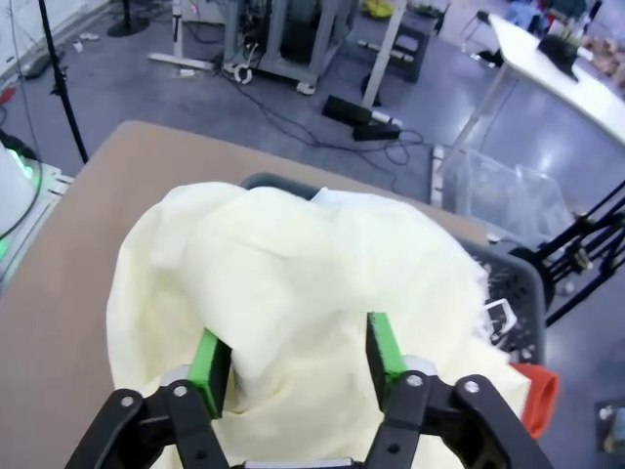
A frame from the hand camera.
From the camera's point of view, is point (379, 151) or point (471, 232) farther away?
Point (379, 151).
From the camera's point of view, is point (342, 34) or point (578, 76) farther away?
Point (342, 34).
From the camera's point of view, is point (545, 407) or point (323, 271) farther away?
Point (545, 407).
Determine whether point (476, 154) is located at a distance greater than 300 centimeters from the camera. (Y/N)
N.
Find the distance between point (342, 34) and point (578, 76). (Unit: cm)
167.1 centimeters.
